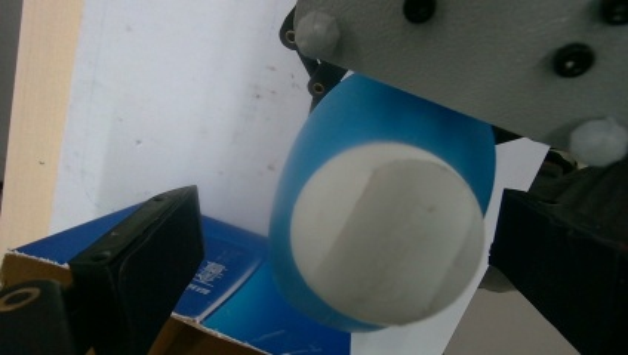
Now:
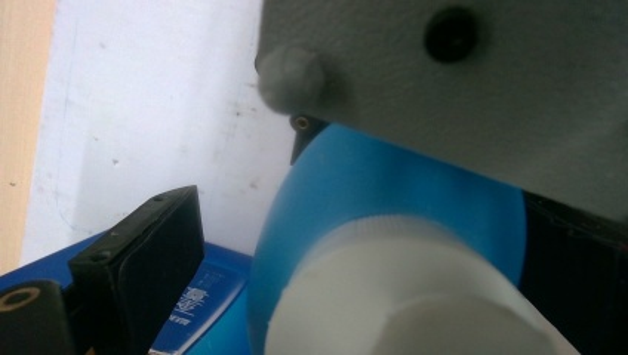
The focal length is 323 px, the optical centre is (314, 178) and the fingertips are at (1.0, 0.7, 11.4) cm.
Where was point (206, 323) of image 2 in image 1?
[225, 294]
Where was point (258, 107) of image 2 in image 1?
[278, 90]
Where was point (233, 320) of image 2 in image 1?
[250, 293]
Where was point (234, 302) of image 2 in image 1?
[251, 277]
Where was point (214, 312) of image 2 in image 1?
[232, 285]
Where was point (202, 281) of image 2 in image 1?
[220, 257]
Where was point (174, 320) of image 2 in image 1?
[194, 289]
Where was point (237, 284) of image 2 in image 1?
[254, 261]
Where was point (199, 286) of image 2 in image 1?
[217, 261]
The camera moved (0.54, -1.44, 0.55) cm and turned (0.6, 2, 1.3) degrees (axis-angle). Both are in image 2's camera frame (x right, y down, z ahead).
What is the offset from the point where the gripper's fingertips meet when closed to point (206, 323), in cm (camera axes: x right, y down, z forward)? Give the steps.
Match in image 1: (225, 294)
Lens distortion: small
Corrected for the turn = (225, 294) rotated by (-0.6, -2, -1.3) degrees = (215, 301)
Disparity in y = 301 - 323 = -22 px
Pixels from centre = 301 - 178 = 123 px
Depth = (focal length * move down - pixels from centre * move ahead) / disparity = (323 * (-1.44) - 123 * 0.55) / (-22) = (-465.12 - 67.65) / (-22) = -532.77 / (-22) = 24.2 cm
Right of the camera ≈ -8.2 cm
Down from the camera ≈ 11.0 cm
Offset = (right, down, depth) - fingertips = (-8.2, 11.0, 24.2) - (1.0, 0.7, 11.4) = (-9.2, 10.3, 12.8) cm
Between the fingers? no
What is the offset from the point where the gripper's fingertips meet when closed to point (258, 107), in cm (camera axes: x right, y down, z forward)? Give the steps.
Match in image 1: (278, 90)
Lens distortion: small
Corrected for the turn = (278, 90) rotated by (-0.6, -2, -1.3) degrees = (265, 94)
Disparity in y = 94 - 107 = -13 px
Pixels from centre = 94 - 178 = -84 px
Depth = (focal length * move down - pixels from centre * move ahead) / disparity = (323 * (-1.44) - (-84) * 0.55) / (-13) = (-465.12 - (-46.2)) / (-13) = -418.92 / (-13) = 32.2 cm
Right of the camera = (x - centre x) * depth / focal length = (258 - 314) * 32.2 / 323 = -5.6 cm
Down from the camera = (y - centre y) * depth / focal length = (107 - 178) * 32.2 / 323 = -7.1 cm
Offset = (right, down, depth) - fingertips = (-5.6, -7.1, 32.2) - (1.0, 0.7, 11.4) = (-6.6, -7.8, 20.8) cm
Between the fingers? no
